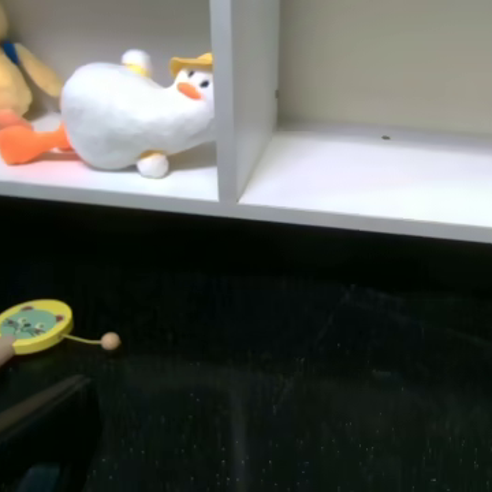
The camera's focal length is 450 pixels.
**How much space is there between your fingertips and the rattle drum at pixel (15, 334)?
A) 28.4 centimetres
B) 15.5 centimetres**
A)

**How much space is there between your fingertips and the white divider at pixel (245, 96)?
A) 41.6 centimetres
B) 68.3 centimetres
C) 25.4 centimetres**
C)

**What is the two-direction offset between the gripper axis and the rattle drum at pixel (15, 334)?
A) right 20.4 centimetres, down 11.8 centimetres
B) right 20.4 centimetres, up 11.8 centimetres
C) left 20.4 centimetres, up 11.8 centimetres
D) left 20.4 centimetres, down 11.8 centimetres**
D)

